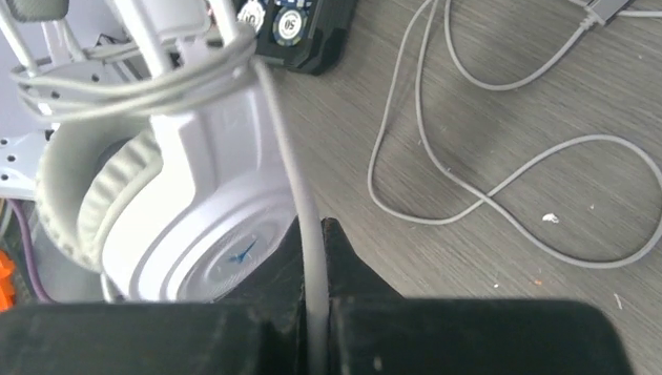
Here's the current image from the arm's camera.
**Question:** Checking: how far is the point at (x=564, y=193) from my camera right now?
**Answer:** I'd say 31.6 cm.

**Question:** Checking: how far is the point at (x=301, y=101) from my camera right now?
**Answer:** I'd say 46.1 cm.

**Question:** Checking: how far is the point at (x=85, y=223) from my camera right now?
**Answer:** I'd say 19.6 cm.

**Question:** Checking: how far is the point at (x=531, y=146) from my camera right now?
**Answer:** I'd say 33.0 cm.

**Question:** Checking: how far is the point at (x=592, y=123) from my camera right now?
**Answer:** I'd say 30.8 cm.

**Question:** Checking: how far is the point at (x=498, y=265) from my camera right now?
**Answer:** I'd say 34.1 cm.

